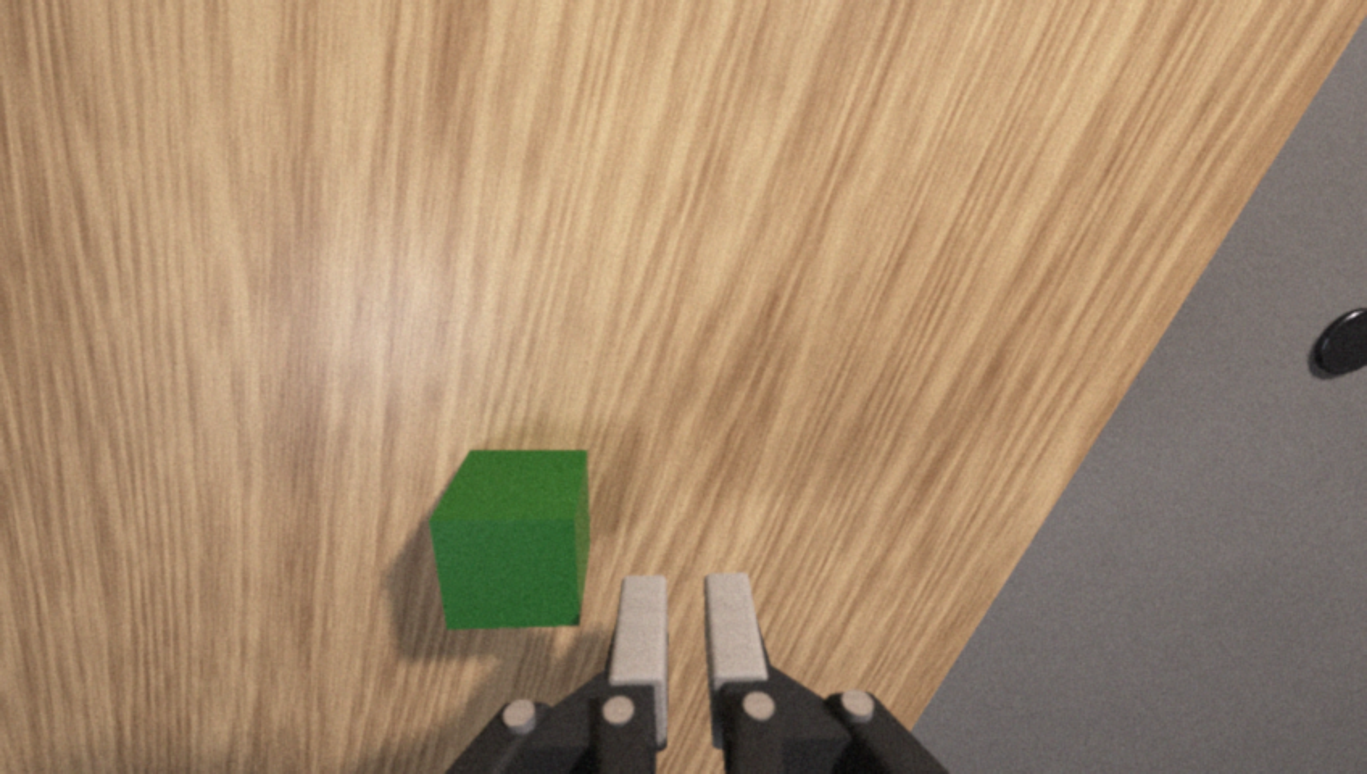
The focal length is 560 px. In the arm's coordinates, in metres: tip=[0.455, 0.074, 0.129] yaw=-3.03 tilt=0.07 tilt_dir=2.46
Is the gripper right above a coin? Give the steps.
Coin: pixel (1343, 344)
Where the gripper would land: (675, 505)
Offset right in the image ≈ 0.178 m
Offset up in the image ≈ 0.039 m
Image right, in the arm's axes = (cos(yaw), sin(yaw)) = (cos(-3.03), sin(-3.03)) = (-0.994, -0.111)
Image up, in the arm's axes = (-sin(yaw), cos(yaw)) = (0.111, -0.994)
Move = offset right · image right + offset up · image up = 0.178 · (-0.994, -0.111) + 0.039 · (0.111, -0.994) = (-0.173, -0.059) m
Goal = tip + move = (0.455, 0.074) + (-0.173, -0.059) = (0.282, 0.015) m
Length of the move = √((-0.173)² + (-0.059)²) = 0.183 m
Lined up (within 0.02 m)? 0.183 ≥ 0.02, so no
